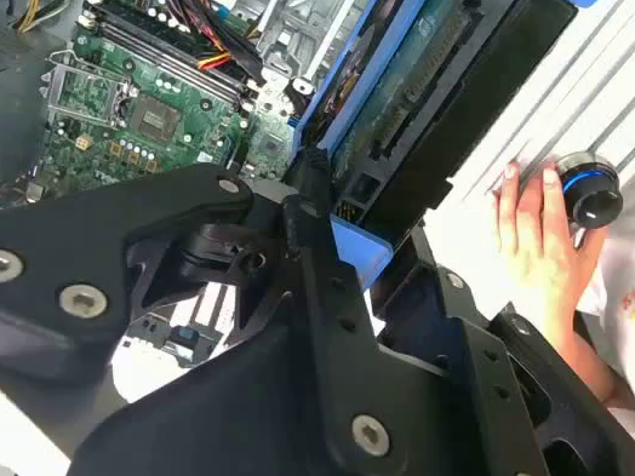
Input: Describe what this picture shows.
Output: A black robotic gripper is seen close up over an open computer with a circuit board and cables, while a person's hand holds a round black knob on the right.
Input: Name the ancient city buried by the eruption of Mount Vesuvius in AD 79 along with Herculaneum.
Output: Pompeii
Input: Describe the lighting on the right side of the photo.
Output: Very bright, partly overexposed
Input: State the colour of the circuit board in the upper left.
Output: The circuit board is green.
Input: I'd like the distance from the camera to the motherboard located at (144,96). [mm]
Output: 443 mm
